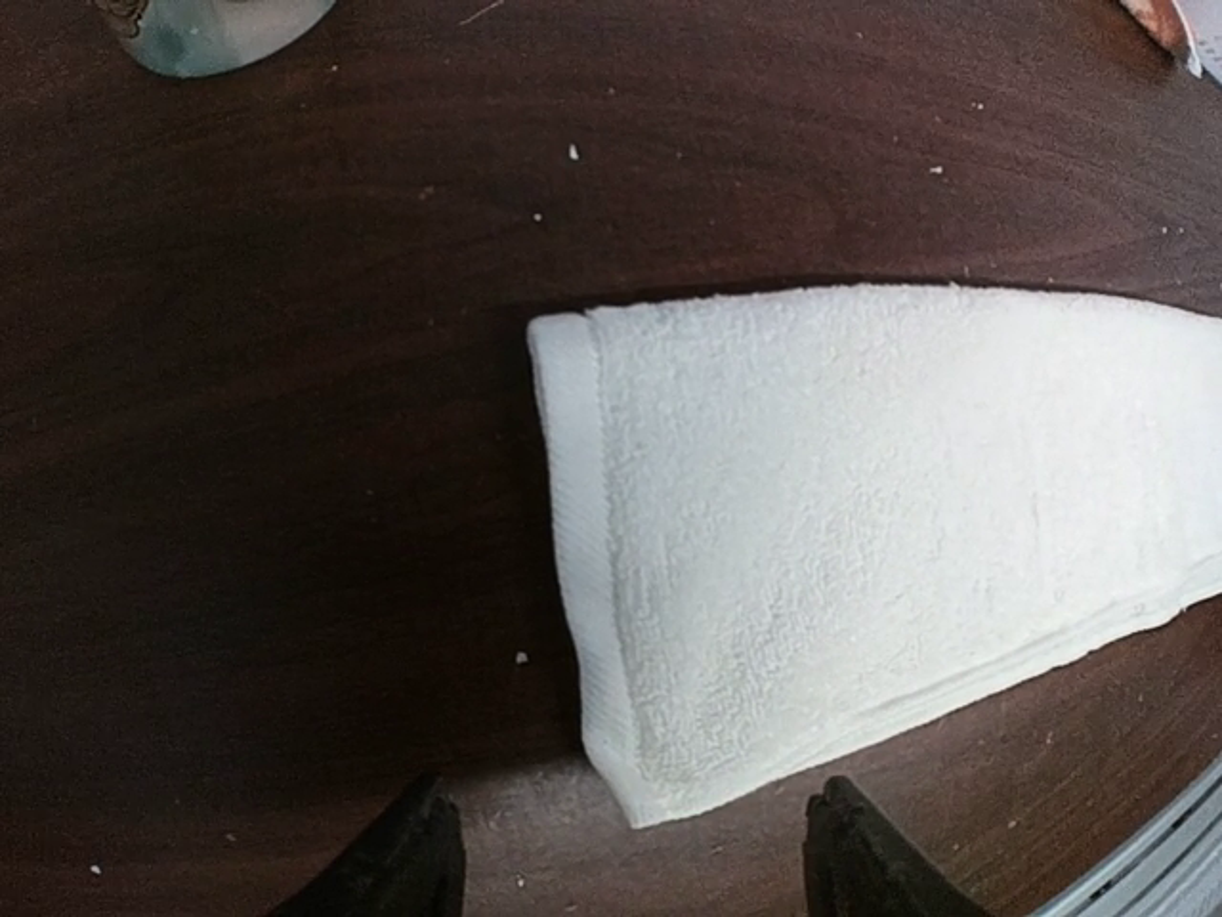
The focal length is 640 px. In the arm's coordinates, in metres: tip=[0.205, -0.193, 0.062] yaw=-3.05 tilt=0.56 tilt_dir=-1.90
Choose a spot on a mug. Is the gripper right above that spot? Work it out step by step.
Mug: pixel (176, 37)
Going straight down, the gripper lands at: (583, 729)
Offset right in the picture ≈ -0.110 m
Offset up in the picture ≈ 0.164 m
Picture right, in the arm's axes = (cos(yaw), sin(yaw)) = (cos(-3.05), sin(-3.05)) = (-0.996, -0.091)
Picture up, in the arm's axes = (-sin(yaw), cos(yaw)) = (0.091, -0.996)
Move = offset right * picture right + offset up * picture up = -0.110 * (-0.996, -0.091) + 0.164 * (0.091, -0.996) = (0.124, -0.153) m
Goal = tip + move = (0.205, -0.193) + (0.124, -0.153) = (0.329, -0.346) m
Length of the move = sqrt(0.124^2 + (-0.153)^2) = 0.197 m
Lined up (within 0.02 m)? 0.197 >= 0.02, so no
